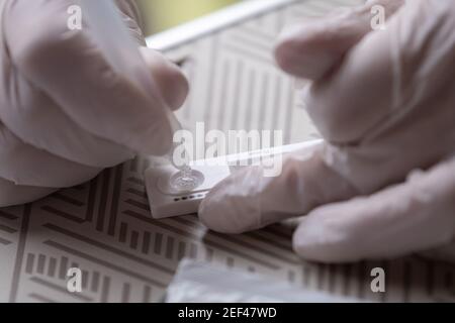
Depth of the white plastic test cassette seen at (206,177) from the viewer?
32.1 centimetres.
